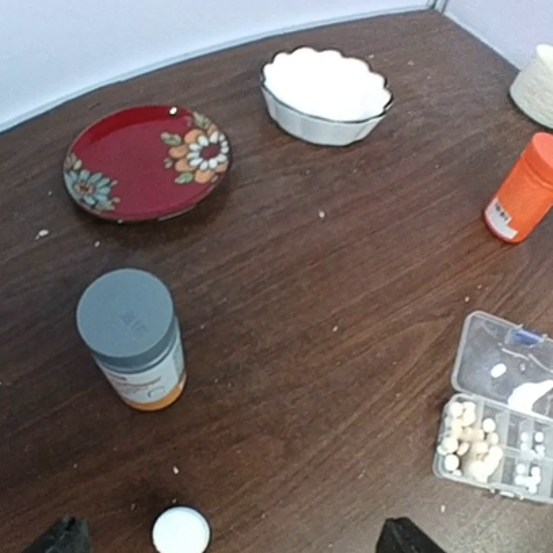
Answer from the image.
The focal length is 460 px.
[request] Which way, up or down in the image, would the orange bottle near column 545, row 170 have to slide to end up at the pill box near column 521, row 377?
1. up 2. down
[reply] 2. down
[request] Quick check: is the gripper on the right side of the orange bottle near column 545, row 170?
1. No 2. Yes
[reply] 1. No
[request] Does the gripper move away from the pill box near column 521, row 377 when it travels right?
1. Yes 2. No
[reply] 2. No
